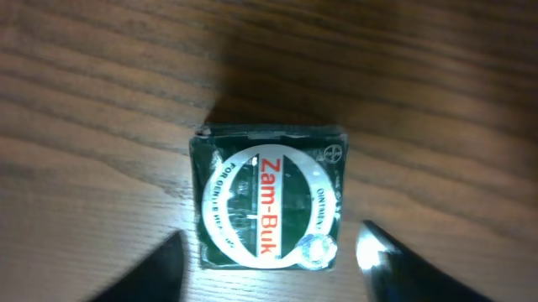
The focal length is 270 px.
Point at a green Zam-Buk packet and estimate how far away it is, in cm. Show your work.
Location: (267, 167)
Opposite edges: (194, 196), (342, 197)
Size in the image = sqrt((342 - 194)^2 + (197 - 196)^2) = 148 px
Actual size ≈ 6.2 cm
Distance from the camera = focal length * actual size / size in the image = 270 * 6.2 / 148 = 11.3 cm
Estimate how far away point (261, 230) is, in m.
0.118
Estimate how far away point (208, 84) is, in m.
0.126
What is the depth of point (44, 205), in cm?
13.9
